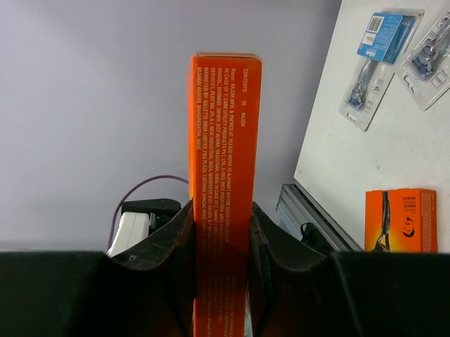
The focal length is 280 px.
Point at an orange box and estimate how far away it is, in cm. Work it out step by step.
Location: (401, 215)
Edges: (365, 220), (436, 220)
Size in pixels = 436 − 365 = 71 px
True size ≈ 9.7 cm
Depth = focal length × true size / size in pixels = 280 × 9.7 / 71 = 38.3 cm
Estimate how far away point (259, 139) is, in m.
0.759
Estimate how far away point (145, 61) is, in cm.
64.6
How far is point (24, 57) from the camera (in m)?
0.606
